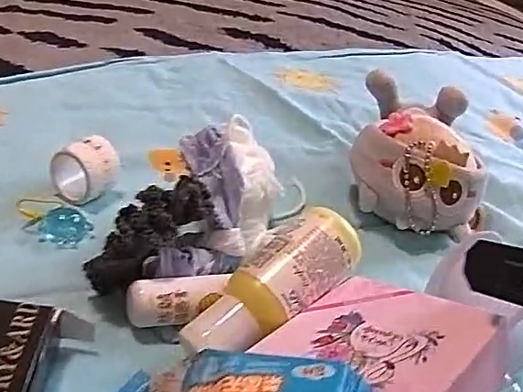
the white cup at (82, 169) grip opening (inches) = 1.6
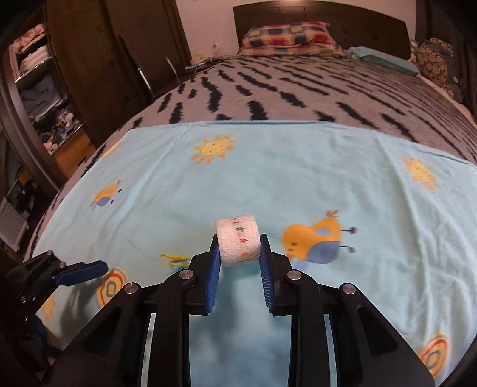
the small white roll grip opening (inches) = 1.0
